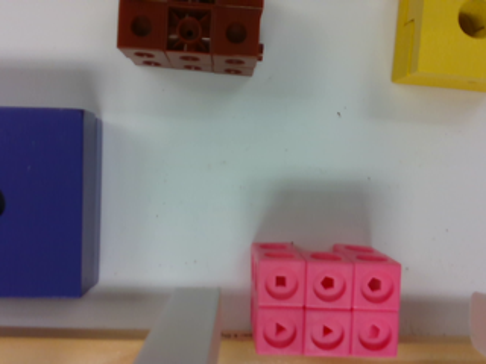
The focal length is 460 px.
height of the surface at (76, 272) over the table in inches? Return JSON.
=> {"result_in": 1.1}
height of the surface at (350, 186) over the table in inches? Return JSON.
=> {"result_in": 0.0}
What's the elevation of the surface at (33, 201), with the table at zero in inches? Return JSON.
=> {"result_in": 1.1}
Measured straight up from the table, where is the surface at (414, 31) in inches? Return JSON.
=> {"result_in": 0.8}
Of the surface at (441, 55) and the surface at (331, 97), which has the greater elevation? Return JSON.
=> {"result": "surface at (441, 55)"}
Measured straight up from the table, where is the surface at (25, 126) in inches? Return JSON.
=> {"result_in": 1.1}
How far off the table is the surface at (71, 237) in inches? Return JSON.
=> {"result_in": 1.1}
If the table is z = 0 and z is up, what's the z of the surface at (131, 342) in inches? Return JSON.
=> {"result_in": 0.8}
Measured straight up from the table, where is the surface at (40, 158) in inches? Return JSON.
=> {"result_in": 1.1}
